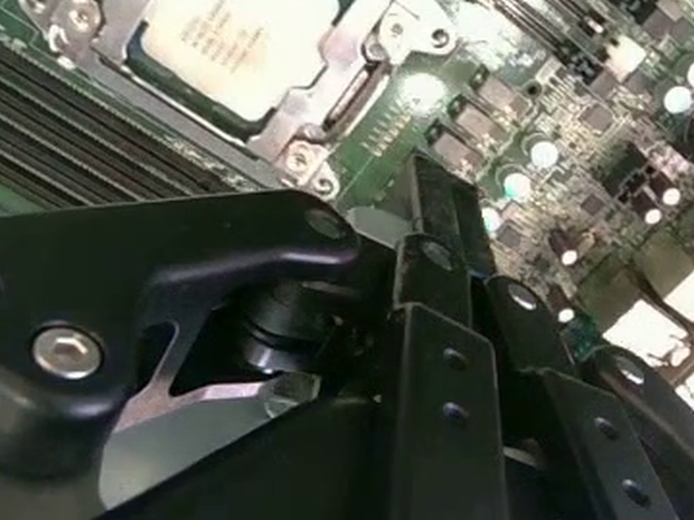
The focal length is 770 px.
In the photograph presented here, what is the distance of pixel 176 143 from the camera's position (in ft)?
0.75

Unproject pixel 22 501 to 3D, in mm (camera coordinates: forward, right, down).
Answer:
(68, -28, 21)

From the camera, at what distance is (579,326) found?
10.40 inches

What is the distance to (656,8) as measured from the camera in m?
0.20

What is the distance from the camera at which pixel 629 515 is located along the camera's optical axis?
7.8 centimetres

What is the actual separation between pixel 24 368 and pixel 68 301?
0.036 feet

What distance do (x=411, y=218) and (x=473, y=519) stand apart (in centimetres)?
7.9

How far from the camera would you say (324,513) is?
2.86 inches

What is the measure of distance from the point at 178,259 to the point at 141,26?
13.6cm

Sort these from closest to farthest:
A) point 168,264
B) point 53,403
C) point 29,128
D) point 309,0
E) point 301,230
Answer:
point 53,403, point 168,264, point 301,230, point 309,0, point 29,128

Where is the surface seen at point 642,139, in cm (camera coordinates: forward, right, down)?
(23.2, 9.2, -3.7)

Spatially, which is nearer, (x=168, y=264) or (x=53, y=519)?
(x=53, y=519)

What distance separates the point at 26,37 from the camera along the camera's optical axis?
0.21 metres

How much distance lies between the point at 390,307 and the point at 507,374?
0.062 feet

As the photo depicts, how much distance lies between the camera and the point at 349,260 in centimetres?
11.2

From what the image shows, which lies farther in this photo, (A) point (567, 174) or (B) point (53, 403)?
(A) point (567, 174)

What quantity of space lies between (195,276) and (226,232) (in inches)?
0.41

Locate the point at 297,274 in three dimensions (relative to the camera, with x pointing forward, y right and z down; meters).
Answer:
(0.106, -0.007, 0.002)

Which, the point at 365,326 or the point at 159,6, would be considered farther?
the point at 159,6

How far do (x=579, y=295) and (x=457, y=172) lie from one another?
0.06m

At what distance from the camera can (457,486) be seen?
0.07 meters

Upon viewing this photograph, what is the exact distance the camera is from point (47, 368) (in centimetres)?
6.9

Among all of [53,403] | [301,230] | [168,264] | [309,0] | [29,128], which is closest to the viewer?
[53,403]
